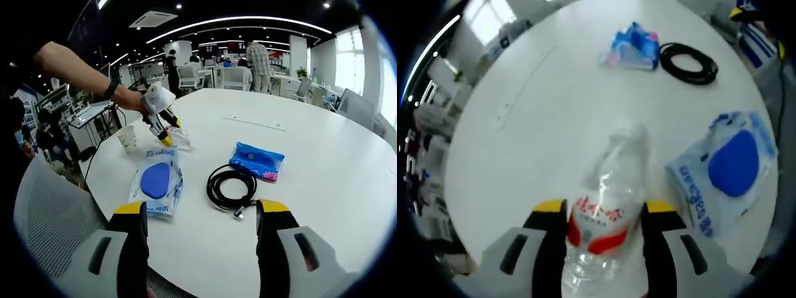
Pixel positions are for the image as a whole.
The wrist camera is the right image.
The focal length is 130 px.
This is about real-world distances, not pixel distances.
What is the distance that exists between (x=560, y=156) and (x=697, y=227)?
0.560 ft

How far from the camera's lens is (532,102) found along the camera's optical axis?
0.205m

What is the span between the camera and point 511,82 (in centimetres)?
26.4

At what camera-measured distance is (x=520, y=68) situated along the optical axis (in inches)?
11.12

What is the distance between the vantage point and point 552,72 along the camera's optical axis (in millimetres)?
223

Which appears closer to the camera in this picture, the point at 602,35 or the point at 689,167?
the point at 689,167

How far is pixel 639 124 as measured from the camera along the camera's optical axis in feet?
0.483

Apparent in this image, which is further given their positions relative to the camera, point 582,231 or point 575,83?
point 575,83

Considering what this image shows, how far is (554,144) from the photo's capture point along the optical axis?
0.162 metres

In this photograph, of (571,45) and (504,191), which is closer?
(504,191)

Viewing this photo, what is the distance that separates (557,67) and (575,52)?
0.059m

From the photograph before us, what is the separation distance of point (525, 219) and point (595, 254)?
0.119 m

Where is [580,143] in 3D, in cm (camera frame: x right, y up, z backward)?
(-2.6, 0.4, -15.5)

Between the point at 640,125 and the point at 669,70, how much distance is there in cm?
11.4

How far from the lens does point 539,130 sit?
0.176 meters

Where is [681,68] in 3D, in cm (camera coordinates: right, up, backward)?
(13.3, 13.0, -16.4)
